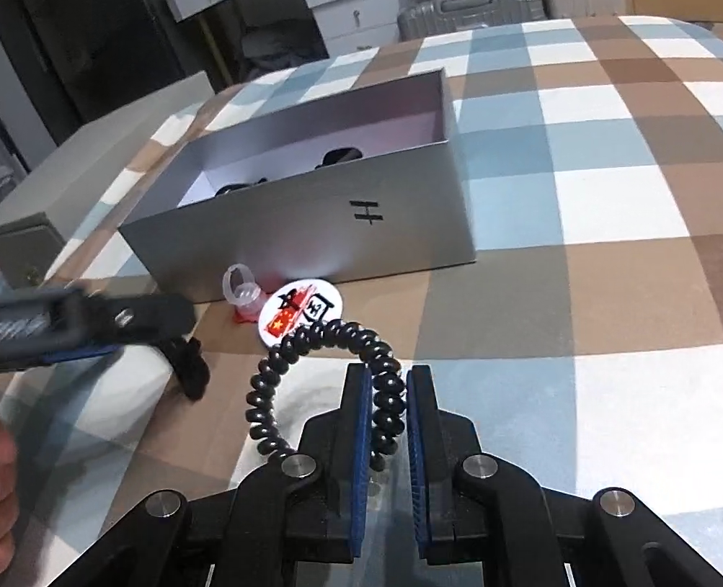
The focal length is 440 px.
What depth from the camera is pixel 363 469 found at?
0.280 ft

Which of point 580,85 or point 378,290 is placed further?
point 580,85

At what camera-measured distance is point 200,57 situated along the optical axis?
1.785 m

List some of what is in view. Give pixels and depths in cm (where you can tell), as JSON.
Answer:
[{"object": "grey box", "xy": [305, 224], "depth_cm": 19.8}, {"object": "black coil hair tie", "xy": [274, 376]}]

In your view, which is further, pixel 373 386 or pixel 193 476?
pixel 193 476

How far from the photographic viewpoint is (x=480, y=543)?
6.7 cm

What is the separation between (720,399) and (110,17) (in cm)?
233.9

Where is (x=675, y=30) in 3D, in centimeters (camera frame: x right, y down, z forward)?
(34.3, -28.6, 33.3)

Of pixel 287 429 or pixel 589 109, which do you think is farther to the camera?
pixel 589 109

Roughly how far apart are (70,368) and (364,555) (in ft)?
0.777

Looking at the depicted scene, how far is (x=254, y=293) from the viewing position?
0.718 feet

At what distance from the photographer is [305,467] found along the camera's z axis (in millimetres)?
79

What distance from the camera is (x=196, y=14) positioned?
153.5cm

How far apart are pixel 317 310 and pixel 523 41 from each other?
394 mm

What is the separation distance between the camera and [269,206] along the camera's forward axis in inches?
7.56

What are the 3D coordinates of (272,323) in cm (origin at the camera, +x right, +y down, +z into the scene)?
(-4.3, 1.5, 20.9)

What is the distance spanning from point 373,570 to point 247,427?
82 mm

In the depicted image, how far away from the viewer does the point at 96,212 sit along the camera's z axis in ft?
1.437
